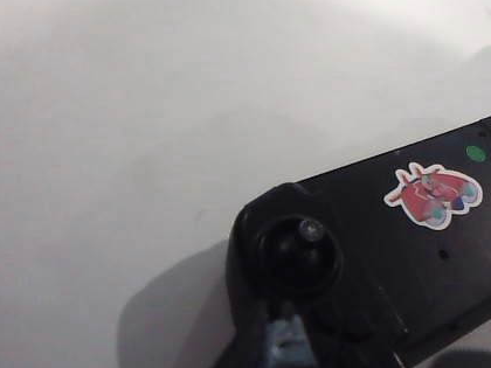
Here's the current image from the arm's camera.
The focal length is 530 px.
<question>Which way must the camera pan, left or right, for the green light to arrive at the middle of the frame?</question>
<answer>right</answer>
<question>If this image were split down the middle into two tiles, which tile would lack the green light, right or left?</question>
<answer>left</answer>
